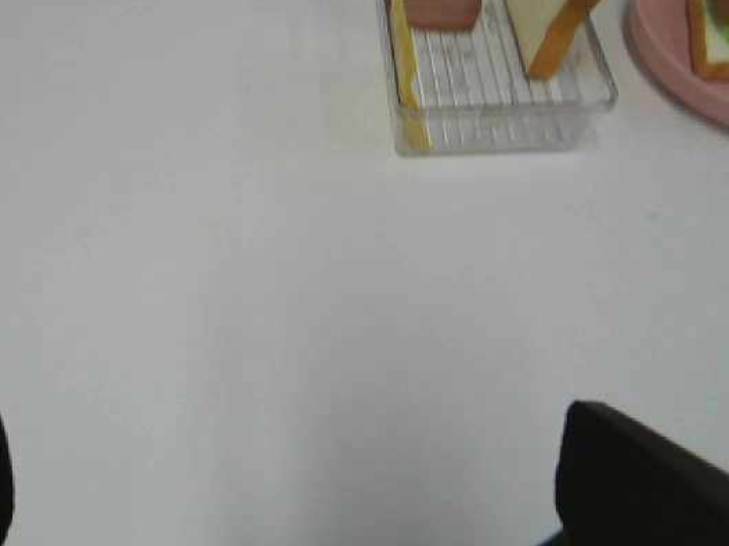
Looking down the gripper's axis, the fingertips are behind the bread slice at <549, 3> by 38 cm.
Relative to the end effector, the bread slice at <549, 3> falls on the right.
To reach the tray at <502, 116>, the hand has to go right.
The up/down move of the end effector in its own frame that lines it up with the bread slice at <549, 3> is 8 cm up.
